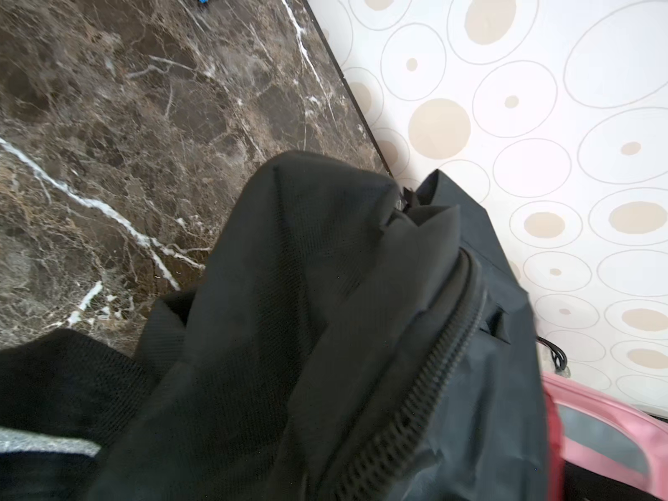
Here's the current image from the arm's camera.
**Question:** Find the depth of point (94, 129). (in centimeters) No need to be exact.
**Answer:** 25

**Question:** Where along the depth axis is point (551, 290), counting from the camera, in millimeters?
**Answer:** 624

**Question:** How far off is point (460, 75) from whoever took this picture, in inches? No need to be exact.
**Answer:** 17

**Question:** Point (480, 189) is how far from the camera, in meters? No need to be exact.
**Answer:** 0.55

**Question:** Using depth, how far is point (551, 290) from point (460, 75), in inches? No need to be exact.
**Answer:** 18

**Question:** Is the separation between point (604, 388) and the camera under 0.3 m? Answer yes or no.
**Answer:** no

